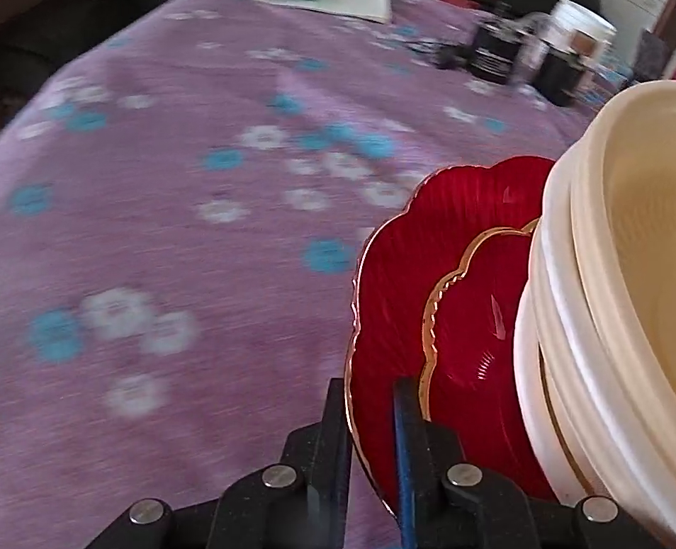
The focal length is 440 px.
The distance between the lens and the point at (x=55, y=6) is 0.95 m.
In camera coordinates, the point at (x=291, y=508) has a depth of 0.07 m.
From the lens, the point at (x=623, y=474) is about 0.06 m away.
Between the point at (x=212, y=402) and the point at (x=657, y=415), the more distant from the lens is the point at (x=212, y=402).
